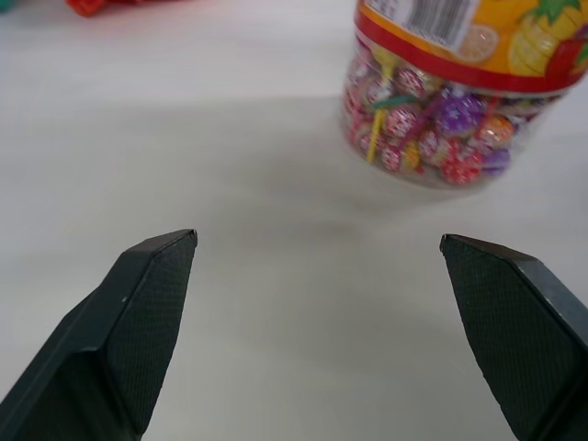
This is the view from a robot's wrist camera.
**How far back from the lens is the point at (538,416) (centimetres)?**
It's about 6.2 cm away.

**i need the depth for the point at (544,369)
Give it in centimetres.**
Approximately 6.2 cm.

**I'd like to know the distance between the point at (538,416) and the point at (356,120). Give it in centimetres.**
The distance is about 19.1 cm.

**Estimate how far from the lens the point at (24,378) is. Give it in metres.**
I'd estimate 0.053 m.

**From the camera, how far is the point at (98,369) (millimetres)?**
Looks like 56 mm.

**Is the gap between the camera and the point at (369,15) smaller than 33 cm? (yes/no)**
yes

